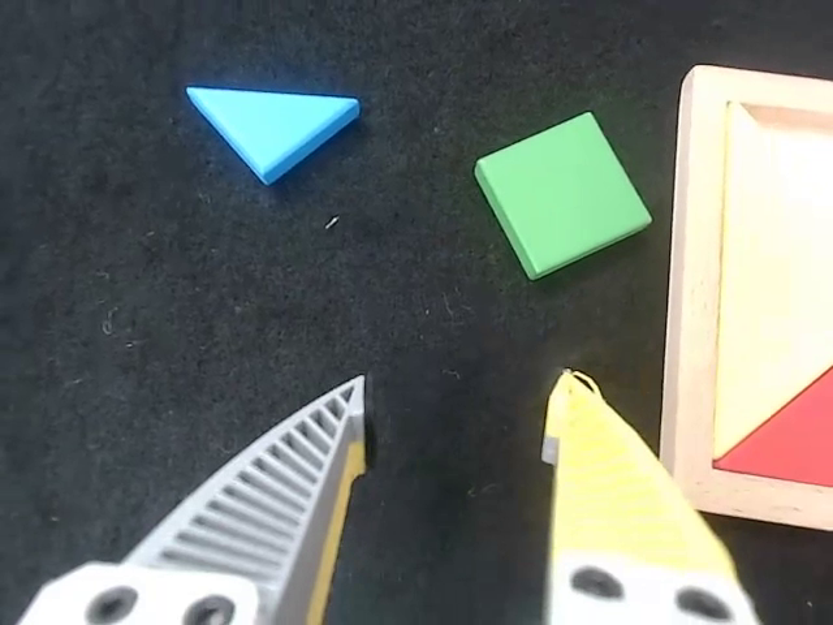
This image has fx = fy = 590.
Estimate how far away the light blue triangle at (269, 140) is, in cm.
16.2
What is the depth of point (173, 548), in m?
0.082
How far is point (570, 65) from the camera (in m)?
0.173
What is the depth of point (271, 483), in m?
0.096
